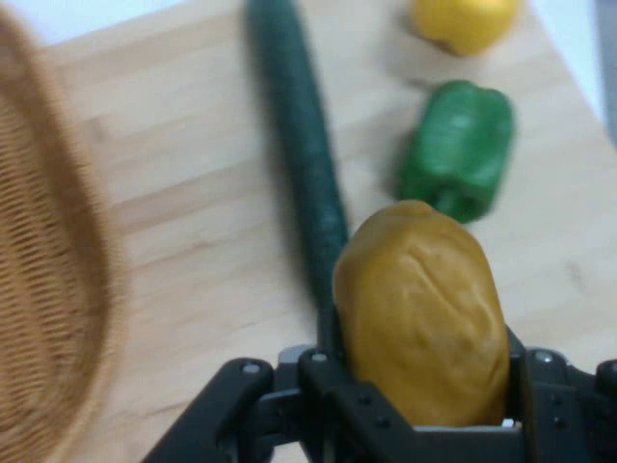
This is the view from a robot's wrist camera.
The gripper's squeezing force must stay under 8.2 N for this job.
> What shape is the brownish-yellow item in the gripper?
Rounded and lumpy, roughly oval
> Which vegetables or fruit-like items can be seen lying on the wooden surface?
Cucumber, green pepper, yellow rounded item
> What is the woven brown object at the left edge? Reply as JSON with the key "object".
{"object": "basket"}
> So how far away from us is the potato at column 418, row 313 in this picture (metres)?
0.140
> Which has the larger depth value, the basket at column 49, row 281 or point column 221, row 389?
basket at column 49, row 281
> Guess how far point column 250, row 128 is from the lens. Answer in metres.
0.410
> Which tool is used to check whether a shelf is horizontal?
A spirit level
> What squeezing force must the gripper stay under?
The gripper must stay under 8.2 N.
